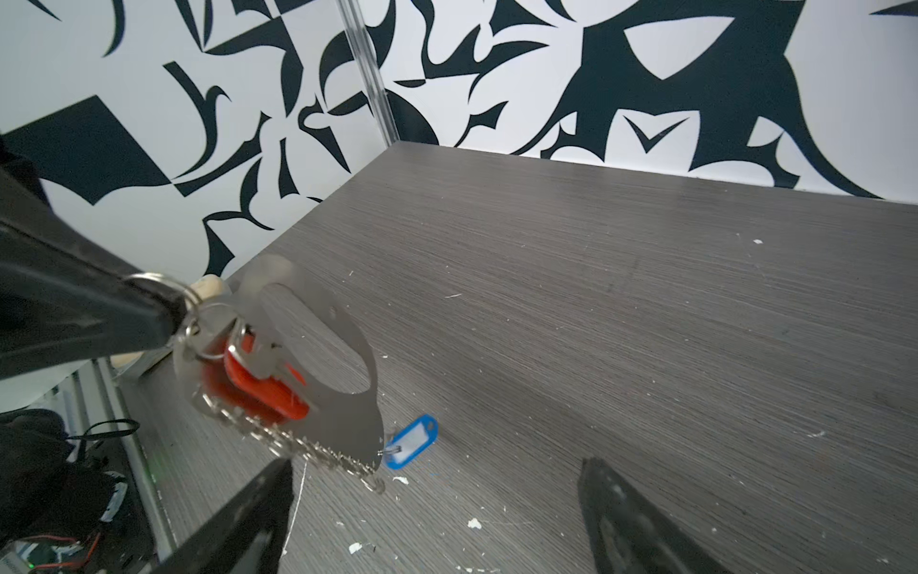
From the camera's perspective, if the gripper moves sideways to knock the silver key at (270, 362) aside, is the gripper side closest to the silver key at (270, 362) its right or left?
left
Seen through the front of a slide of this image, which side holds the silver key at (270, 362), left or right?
left
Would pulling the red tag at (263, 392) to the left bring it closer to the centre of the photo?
no
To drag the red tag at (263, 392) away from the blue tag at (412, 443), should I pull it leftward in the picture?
yes
